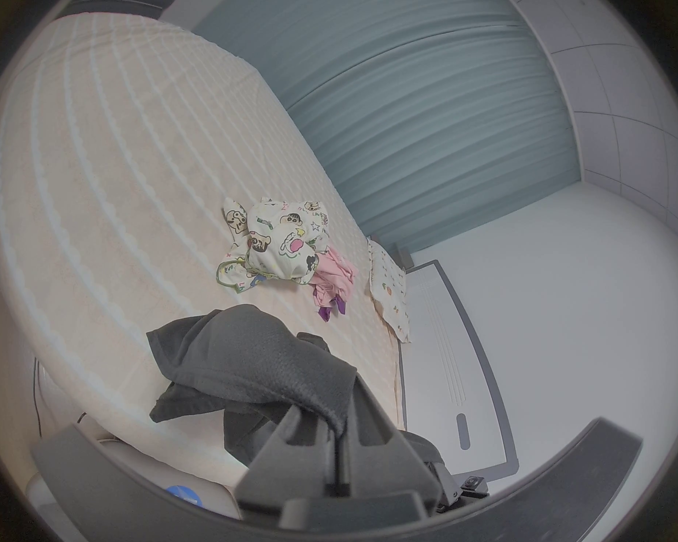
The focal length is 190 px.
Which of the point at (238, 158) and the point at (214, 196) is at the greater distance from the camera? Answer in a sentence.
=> Checking the point at (238, 158) against the point at (214, 196), the farther from the camera turns out to be the point at (238, 158).
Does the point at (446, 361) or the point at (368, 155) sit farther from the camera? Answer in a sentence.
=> Between the point at (446, 361) and the point at (368, 155), the object deeper in the scene is the point at (368, 155).
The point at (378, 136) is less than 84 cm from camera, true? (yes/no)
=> No
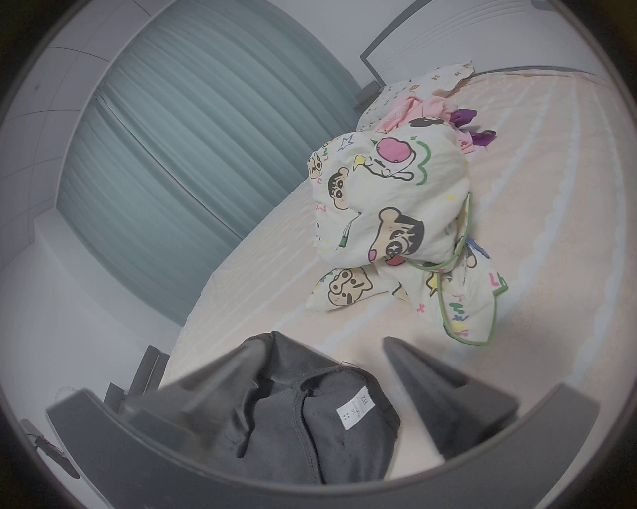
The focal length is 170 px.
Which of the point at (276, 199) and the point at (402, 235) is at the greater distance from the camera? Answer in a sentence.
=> Checking the point at (276, 199) against the point at (402, 235), the farther from the camera turns out to be the point at (276, 199).
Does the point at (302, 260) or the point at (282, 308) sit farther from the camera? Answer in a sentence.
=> Between the point at (302, 260) and the point at (282, 308), the object deeper in the scene is the point at (302, 260).
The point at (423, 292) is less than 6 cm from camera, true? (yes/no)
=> No
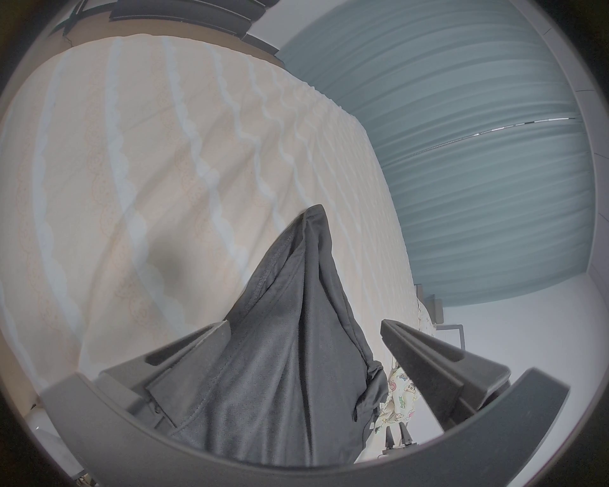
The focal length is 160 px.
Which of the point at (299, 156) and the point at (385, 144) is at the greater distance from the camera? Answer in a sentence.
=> Checking the point at (299, 156) against the point at (385, 144), the farther from the camera turns out to be the point at (385, 144).
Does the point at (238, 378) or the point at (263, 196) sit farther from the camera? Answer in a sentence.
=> Between the point at (238, 378) and the point at (263, 196), the object deeper in the scene is the point at (263, 196).
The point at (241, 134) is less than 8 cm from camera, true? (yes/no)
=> No
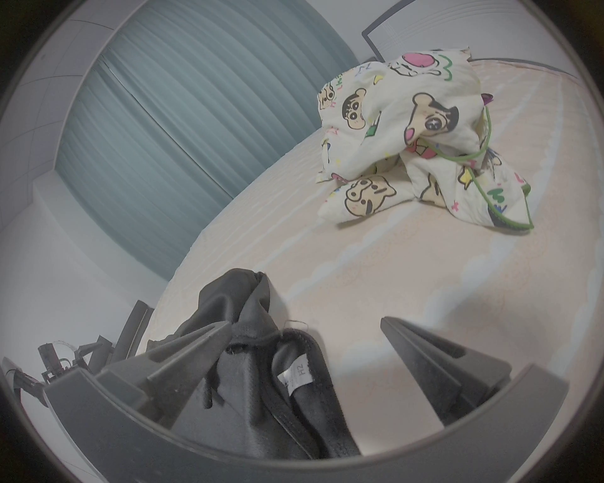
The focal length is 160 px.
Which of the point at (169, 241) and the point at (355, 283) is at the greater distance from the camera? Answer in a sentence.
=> Checking the point at (169, 241) against the point at (355, 283), the farther from the camera turns out to be the point at (169, 241).
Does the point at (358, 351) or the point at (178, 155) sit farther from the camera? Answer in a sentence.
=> Between the point at (358, 351) and the point at (178, 155), the object deeper in the scene is the point at (178, 155).
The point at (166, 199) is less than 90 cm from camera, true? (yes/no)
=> No
